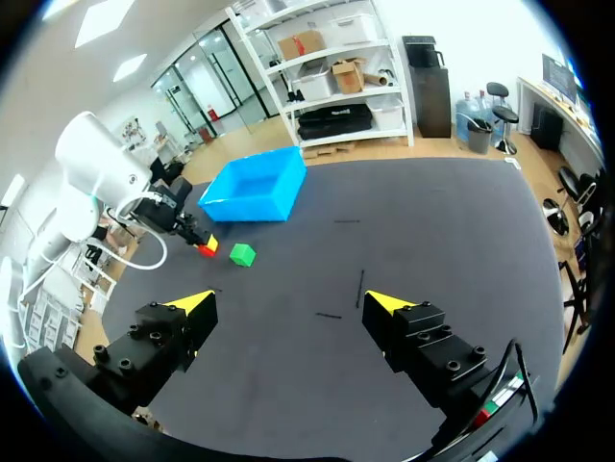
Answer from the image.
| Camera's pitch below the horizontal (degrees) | 47 |
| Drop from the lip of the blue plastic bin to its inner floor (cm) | 7.0 |
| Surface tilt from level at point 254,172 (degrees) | 85 |
